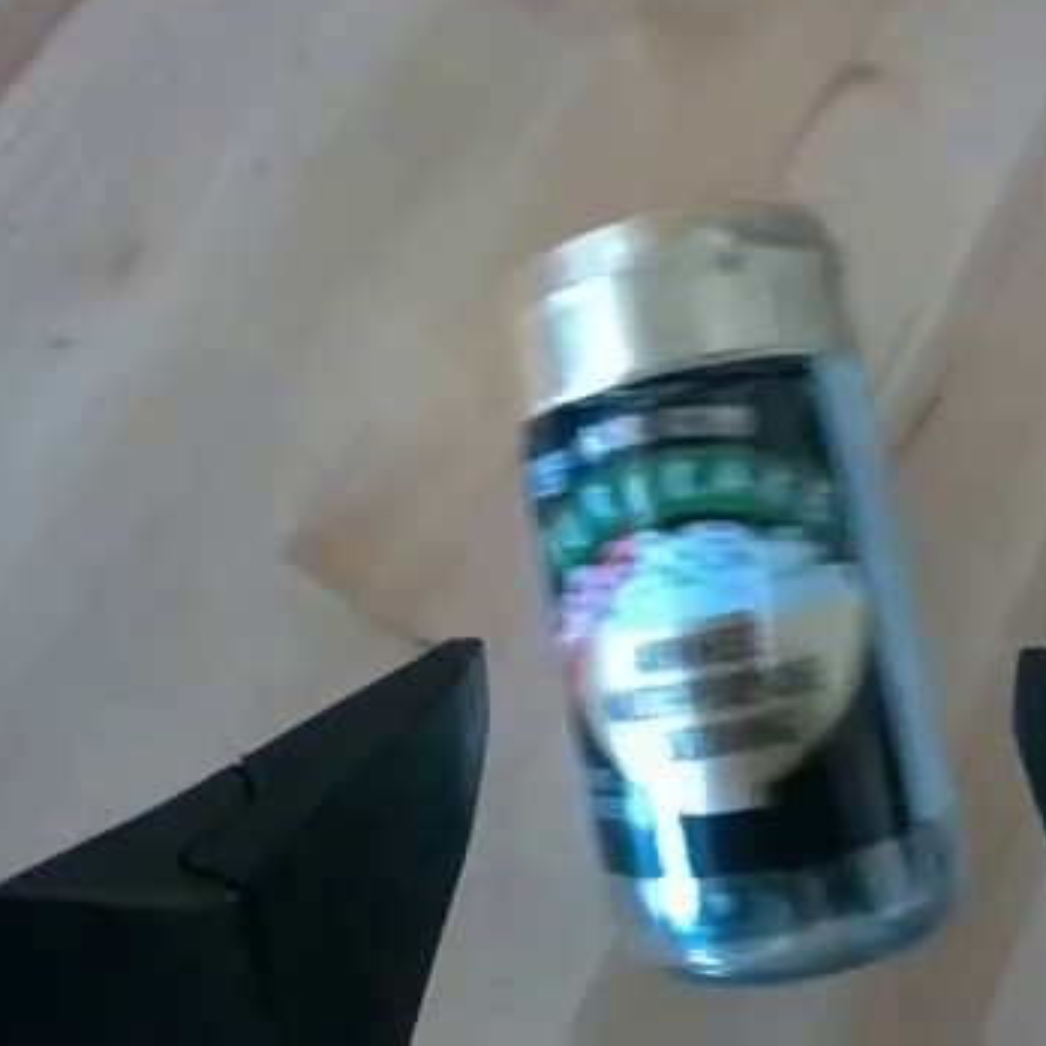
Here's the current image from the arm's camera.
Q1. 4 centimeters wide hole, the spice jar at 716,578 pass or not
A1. No

